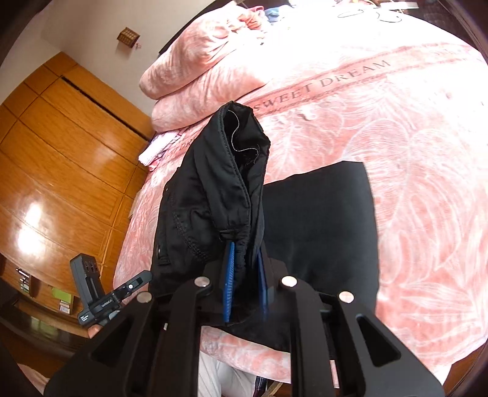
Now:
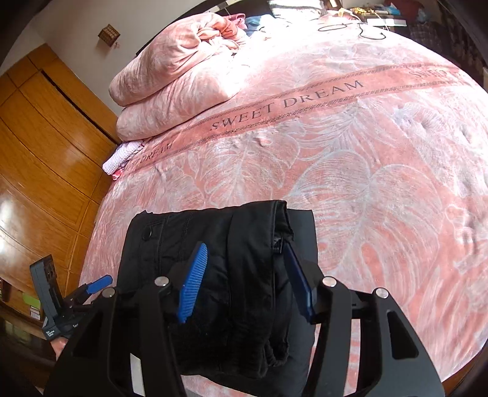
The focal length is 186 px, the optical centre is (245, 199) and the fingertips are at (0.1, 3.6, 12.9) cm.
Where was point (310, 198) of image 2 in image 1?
[359, 160]
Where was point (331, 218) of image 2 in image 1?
[381, 175]
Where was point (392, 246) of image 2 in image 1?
[436, 198]
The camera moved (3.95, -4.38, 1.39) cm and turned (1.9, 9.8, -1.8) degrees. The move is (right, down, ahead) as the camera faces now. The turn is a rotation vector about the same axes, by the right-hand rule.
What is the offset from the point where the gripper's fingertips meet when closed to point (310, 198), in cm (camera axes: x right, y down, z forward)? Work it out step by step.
Same point in image 1: (359, 160)
Lens distortion: too large to triangulate
Estimated depth ~ 25.1 cm
Right of the camera ~ 9.1 cm
Down from the camera ~ -0.2 cm
From the fingertips = (right, down, depth) - fingertips = (9.1, -0.2, 25.1) - (0.1, 3.6, 12.9) = (9.0, -3.8, 12.2) cm
If I closed now, would that point be between the fingertips? no
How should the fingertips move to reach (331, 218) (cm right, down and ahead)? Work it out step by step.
Same point in image 1: (381, 175)
Lens distortion: too large to triangulate
Estimated depth ~ 22.1 cm
Right of the camera ~ 11.1 cm
Down from the camera ~ 2.4 cm
From the fingertips = (right, down, depth) - fingertips = (11.1, 2.4, 22.1) - (0.1, 3.6, 12.9) = (11.0, -1.2, 9.2) cm
If I closed now, would that point be between the fingertips? no
